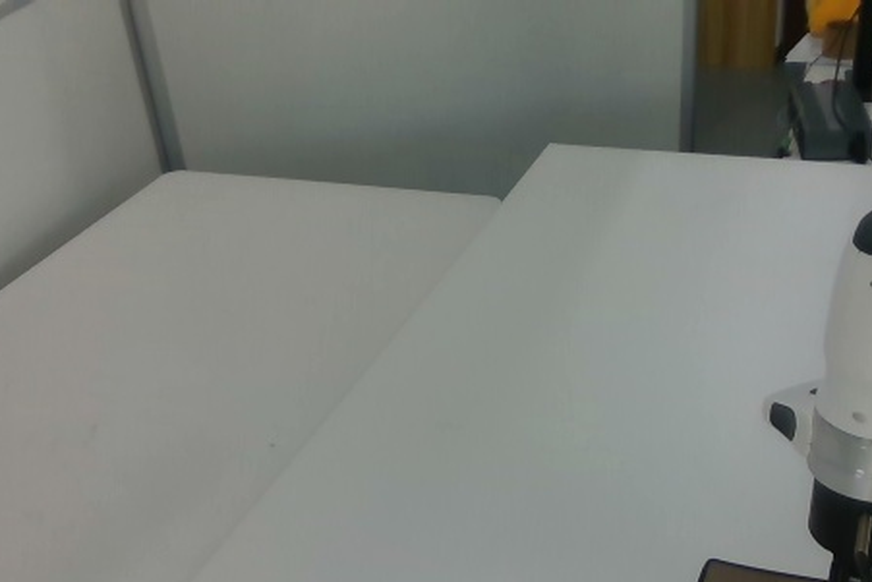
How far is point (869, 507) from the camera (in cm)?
78.6
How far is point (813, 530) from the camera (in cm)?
80.8
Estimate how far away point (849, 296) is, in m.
0.696
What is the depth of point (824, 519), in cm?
79.0
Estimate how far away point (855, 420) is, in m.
0.727
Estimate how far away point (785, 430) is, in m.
0.812
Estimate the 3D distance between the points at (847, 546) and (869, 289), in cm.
18.7
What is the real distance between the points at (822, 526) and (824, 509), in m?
0.014
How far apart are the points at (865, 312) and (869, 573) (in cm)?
19.4
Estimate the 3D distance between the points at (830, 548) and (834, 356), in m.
0.143
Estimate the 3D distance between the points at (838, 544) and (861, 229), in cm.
21.4
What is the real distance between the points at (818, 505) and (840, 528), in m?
0.022
